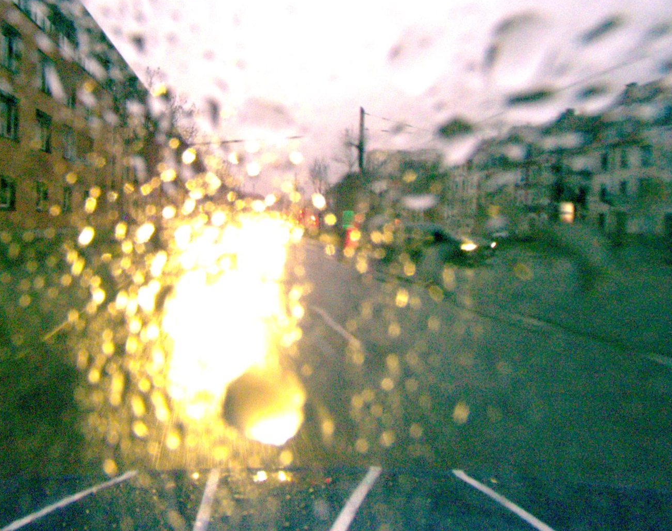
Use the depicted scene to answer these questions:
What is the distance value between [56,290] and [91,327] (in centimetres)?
345

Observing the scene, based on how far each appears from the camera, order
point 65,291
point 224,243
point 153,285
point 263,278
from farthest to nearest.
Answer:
point 224,243
point 263,278
point 153,285
point 65,291

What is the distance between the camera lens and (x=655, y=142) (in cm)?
5420

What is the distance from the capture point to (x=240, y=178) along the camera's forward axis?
58781 millimetres

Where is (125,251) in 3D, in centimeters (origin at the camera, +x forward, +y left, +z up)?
(1764, 855, 52)

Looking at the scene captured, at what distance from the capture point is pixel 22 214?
19846 mm

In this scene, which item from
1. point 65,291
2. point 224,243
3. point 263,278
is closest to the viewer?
point 65,291

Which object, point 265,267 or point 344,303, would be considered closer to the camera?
point 344,303

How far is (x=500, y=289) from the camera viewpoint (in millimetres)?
12817

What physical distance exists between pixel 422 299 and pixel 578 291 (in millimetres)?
4159

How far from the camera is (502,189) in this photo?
79638 millimetres

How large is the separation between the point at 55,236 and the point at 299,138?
14.8 meters

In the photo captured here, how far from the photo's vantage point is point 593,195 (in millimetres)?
62328

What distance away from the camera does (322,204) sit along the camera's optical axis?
4811 centimetres

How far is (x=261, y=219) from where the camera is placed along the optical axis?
41.7 meters

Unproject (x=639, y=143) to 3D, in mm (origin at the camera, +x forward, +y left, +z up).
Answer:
(56053, -29007, 12559)

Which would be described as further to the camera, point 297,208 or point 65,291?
point 297,208

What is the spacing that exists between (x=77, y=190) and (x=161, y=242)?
7412 mm

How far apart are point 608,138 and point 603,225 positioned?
9450 mm

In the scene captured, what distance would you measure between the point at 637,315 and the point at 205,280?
10631 mm

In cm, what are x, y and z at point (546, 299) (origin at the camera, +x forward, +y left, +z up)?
(1139, -412, -66)

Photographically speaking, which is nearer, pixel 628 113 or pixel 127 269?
pixel 127 269

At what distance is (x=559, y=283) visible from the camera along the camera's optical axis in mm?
14201
